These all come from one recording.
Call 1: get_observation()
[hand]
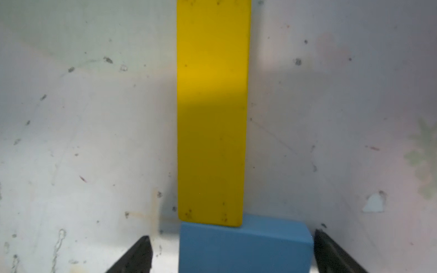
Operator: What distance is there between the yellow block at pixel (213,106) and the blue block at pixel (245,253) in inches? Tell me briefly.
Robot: About 2.4 inches, straight-line.
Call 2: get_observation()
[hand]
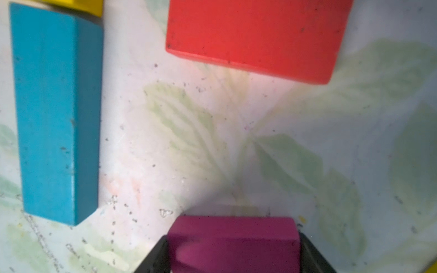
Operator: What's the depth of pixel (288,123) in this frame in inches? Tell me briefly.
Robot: I'd estimate 3.2 inches.
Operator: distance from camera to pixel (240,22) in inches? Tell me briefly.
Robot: I'd say 2.5 inches.
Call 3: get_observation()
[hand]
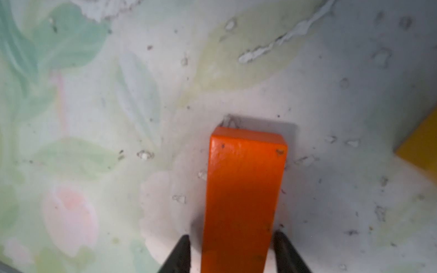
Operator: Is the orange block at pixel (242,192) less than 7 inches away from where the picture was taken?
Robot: Yep.
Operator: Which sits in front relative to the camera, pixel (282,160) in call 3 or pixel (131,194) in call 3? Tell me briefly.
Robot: It's pixel (282,160) in call 3.
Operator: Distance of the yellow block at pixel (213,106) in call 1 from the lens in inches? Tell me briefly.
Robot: 3.0 inches, roughly.
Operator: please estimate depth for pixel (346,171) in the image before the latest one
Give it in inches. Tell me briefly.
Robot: I'd say 3.2 inches.
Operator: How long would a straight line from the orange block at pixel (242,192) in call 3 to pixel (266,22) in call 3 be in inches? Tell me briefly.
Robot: Approximately 2.4 inches.
